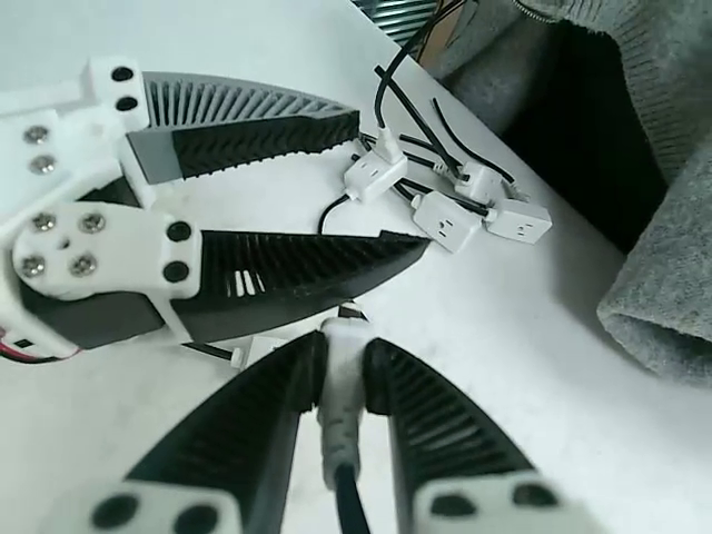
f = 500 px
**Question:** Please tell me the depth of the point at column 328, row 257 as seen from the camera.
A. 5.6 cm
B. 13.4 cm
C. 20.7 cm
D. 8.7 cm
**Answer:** B

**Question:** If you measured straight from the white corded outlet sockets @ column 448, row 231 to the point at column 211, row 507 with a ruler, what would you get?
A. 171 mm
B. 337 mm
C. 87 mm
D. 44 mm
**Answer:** B

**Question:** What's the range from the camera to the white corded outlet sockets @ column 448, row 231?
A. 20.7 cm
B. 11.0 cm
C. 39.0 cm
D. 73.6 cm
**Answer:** C

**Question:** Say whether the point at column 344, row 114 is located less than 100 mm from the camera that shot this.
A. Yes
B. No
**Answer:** B

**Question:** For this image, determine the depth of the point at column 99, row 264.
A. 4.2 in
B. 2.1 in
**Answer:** A

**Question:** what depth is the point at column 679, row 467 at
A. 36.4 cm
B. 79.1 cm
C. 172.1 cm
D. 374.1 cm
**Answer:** A

